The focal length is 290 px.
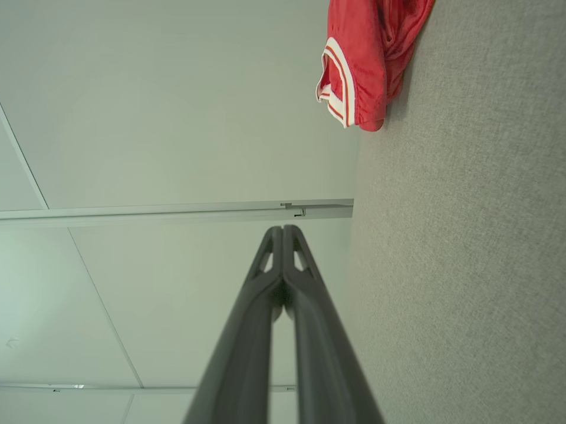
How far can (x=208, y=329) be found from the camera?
110.6cm

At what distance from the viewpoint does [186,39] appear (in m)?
0.640

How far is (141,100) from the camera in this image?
0.701m

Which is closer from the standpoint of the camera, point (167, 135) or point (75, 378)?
point (167, 135)

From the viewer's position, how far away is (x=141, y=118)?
72.4cm

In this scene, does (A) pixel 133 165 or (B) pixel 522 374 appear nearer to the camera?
(B) pixel 522 374

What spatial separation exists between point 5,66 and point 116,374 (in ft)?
4.045

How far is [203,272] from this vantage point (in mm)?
974

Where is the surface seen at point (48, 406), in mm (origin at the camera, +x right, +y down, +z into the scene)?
(-1073, 893, 1250)

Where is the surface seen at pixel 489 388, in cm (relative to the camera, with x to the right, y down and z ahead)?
(13.8, 11.8, 19.1)

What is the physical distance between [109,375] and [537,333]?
5.158ft

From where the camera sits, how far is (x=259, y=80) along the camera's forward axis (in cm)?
69.1

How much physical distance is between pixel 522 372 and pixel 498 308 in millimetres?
36

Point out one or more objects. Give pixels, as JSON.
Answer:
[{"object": "garment", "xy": [362, 59]}]

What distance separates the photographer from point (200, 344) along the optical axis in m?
1.151

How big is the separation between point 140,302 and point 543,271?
3.729 ft

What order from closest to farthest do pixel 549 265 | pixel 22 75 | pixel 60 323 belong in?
pixel 549 265
pixel 22 75
pixel 60 323

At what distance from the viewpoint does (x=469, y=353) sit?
207mm
